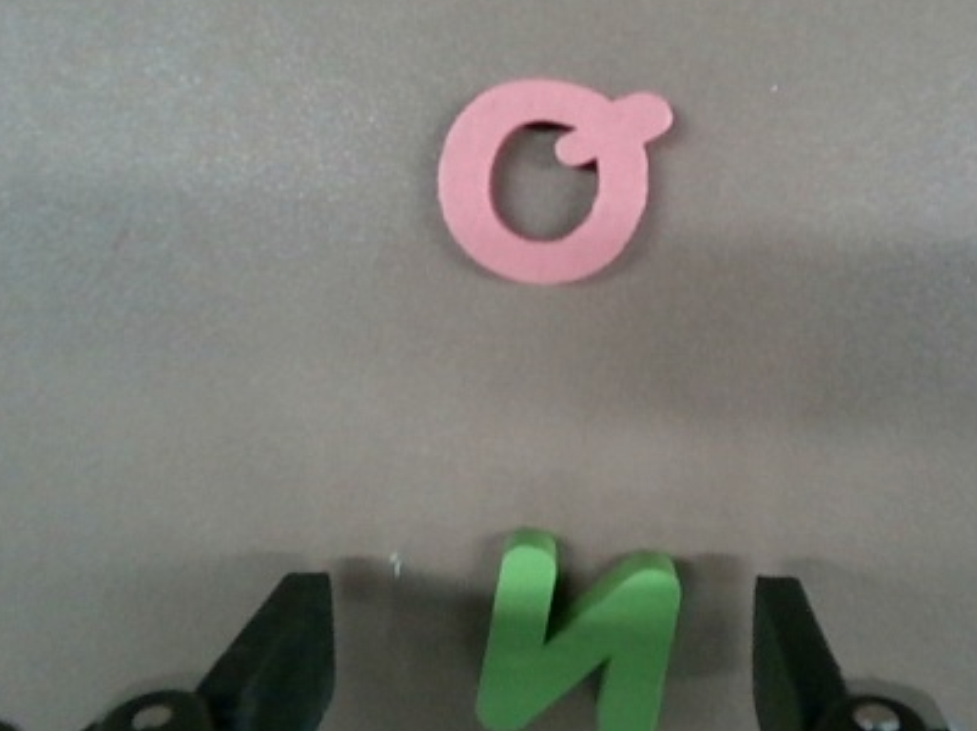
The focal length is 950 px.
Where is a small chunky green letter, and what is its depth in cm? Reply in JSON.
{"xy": [581, 634], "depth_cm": 15.3}
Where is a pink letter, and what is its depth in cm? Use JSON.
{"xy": [546, 183], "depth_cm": 15.5}
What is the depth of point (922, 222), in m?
0.16
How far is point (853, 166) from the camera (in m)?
0.16
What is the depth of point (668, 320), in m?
0.16
